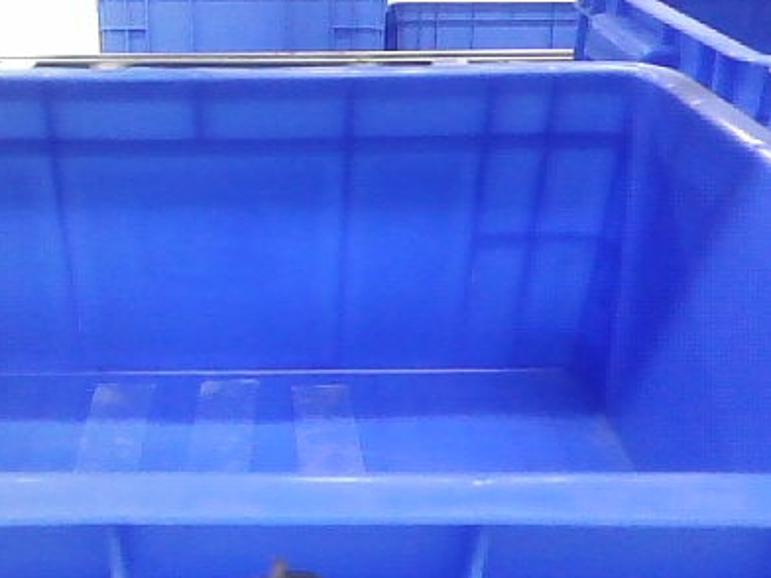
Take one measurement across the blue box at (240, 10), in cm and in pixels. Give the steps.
Actual size ≈ 40.8 cm
Edges: (99, 10), (384, 10)
Apparent size = 384 − 99 = 285 px
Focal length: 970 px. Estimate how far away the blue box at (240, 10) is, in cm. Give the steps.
Depth = focal length × actual size / apparent size = 970 × 40.8 / 285 = 138.9 cm
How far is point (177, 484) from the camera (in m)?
0.179
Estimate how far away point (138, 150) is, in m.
0.453
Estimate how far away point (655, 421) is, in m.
0.429
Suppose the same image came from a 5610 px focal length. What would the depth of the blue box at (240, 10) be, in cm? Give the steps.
Depth = focal length × actual size / apparent size = 5610 × 40.8 / 285 = 803.1 cm
